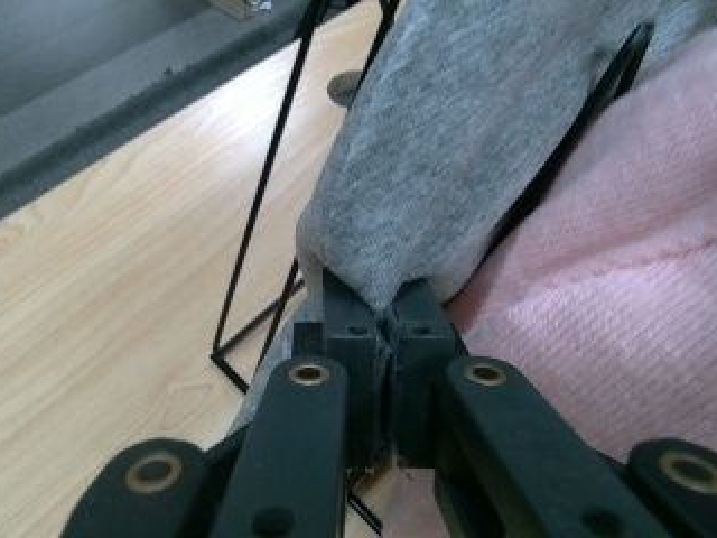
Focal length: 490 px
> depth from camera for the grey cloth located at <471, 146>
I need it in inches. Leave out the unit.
3.7
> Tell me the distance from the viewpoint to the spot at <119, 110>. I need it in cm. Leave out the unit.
122.5
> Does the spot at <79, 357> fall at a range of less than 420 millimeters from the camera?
yes
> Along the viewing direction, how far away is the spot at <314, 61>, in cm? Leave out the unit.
40.1
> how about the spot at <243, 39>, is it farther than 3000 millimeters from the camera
no
